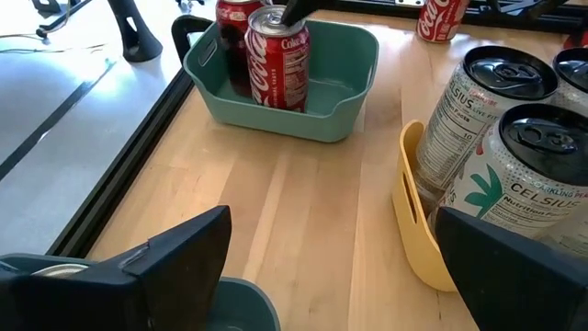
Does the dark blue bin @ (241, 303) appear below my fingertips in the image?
yep
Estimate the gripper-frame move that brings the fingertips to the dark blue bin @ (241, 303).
left 4.8 cm, down 10.2 cm and forward 6.3 cm
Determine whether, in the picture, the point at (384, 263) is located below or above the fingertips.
below
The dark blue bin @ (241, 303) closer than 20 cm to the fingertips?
yep
